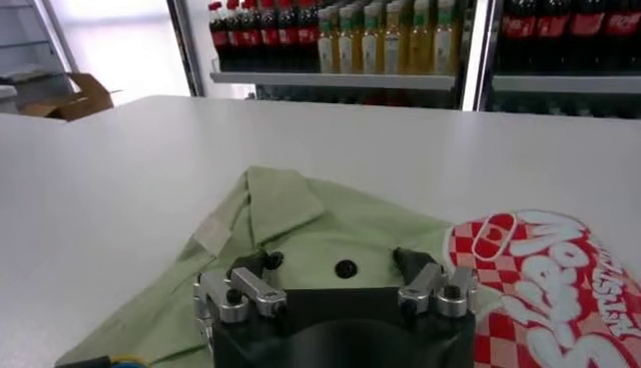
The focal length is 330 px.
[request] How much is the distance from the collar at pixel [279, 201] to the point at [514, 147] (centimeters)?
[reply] 28.5 centimeters
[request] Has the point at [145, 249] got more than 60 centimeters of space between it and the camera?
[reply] no
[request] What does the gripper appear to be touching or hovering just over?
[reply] A piece of green fabric
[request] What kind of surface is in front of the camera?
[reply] It is a plain, light-coloured tabletop or counter.
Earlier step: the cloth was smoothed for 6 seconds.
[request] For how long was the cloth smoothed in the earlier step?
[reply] 6 seconds
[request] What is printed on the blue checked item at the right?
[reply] The checked item is red and white, not blue; it has white lettering.
